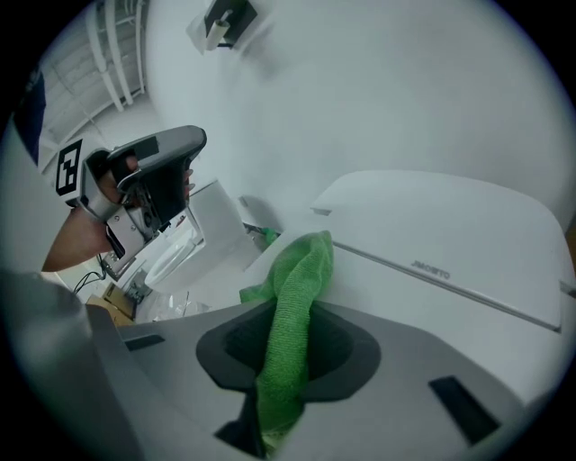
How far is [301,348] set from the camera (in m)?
0.077

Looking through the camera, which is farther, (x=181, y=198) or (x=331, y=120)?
(x=331, y=120)

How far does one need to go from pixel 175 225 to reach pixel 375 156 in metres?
2.588

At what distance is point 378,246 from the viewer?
0.125m

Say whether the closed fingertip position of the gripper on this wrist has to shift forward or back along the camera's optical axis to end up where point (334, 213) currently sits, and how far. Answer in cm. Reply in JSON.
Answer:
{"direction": "forward", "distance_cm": 8.6}

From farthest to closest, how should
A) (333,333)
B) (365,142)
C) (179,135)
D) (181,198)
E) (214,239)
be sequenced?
1. (214,239)
2. (365,142)
3. (181,198)
4. (179,135)
5. (333,333)

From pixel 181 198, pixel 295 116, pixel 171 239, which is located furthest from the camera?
pixel 171 239

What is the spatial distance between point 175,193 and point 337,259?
206mm

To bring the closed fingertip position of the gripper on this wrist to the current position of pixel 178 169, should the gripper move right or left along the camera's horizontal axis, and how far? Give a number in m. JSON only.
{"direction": "left", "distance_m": 0.123}

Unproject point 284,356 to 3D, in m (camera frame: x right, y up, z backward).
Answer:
(-0.003, -0.085, -0.072)

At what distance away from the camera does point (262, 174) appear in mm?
654

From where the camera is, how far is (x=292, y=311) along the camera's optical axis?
0.089 metres

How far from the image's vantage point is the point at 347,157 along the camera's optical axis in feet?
1.095

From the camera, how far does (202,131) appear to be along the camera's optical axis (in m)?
0.116

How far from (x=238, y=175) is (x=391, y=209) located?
900 mm

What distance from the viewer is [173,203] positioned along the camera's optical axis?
0.140 metres

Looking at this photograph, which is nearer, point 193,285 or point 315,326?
point 315,326

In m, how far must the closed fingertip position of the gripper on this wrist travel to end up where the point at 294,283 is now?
0.018

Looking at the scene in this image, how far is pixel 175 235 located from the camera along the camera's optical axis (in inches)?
53.40

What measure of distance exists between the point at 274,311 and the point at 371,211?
0.162 m

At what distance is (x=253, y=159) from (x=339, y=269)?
0.672m

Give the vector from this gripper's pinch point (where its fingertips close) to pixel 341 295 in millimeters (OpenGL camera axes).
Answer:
(52, -5, -2)

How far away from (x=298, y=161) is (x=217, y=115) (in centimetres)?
56.2

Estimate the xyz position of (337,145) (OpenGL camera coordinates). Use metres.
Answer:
(0.130, 0.234, -0.330)

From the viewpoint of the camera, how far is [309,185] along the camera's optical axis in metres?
0.510

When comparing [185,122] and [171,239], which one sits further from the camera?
[171,239]

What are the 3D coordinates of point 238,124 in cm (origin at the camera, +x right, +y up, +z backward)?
(-23.9, 48.6, -51.4)
